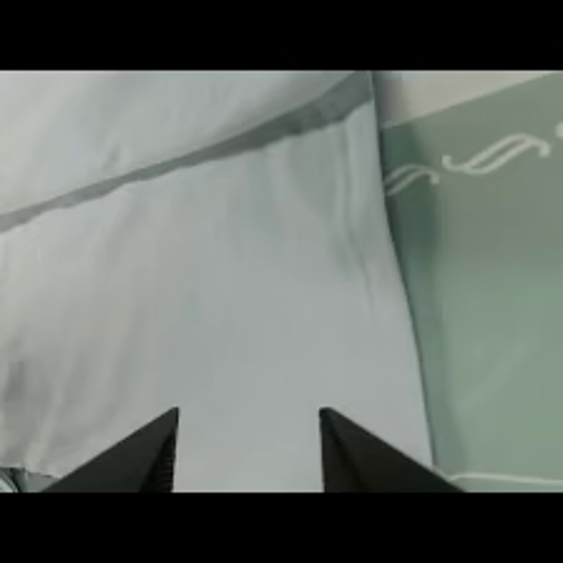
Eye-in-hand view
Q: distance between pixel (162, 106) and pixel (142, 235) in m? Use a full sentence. The distance separating pixel (162, 106) and pixel (142, 235) is roughly 0.068 m.
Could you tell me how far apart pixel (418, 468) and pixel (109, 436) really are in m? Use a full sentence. Going straight from pixel (418, 468) to pixel (109, 436) covers 0.278 m.
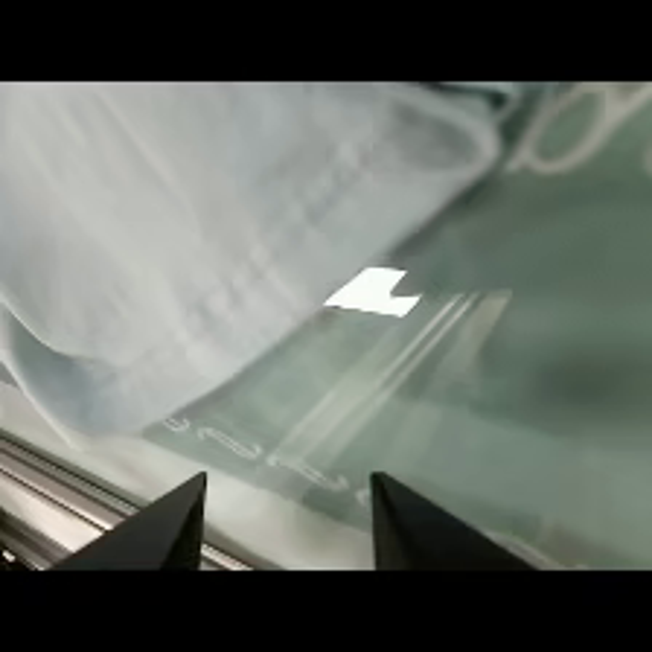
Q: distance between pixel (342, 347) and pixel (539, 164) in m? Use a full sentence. The distance separating pixel (342, 347) and pixel (539, 164) is roughly 0.080 m.
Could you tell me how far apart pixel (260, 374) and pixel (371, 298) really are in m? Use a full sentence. Going straight from pixel (260, 374) to pixel (371, 298) covers 0.064 m.
